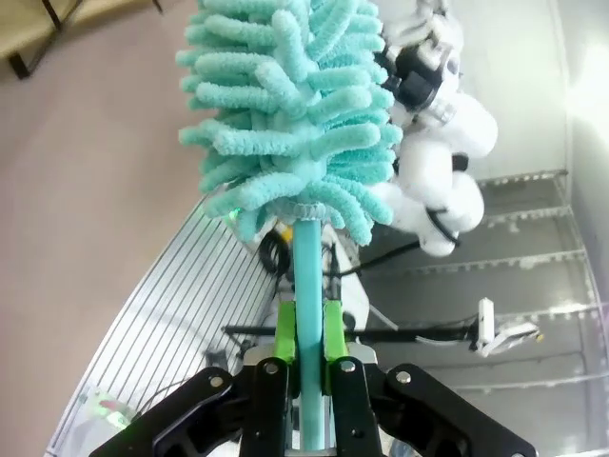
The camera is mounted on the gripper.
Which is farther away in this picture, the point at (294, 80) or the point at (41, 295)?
The point at (41, 295)
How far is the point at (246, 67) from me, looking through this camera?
9.5 centimeters
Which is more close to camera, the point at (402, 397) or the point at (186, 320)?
The point at (402, 397)
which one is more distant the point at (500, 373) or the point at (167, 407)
The point at (500, 373)
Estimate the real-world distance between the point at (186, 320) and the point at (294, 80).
85.6 centimeters
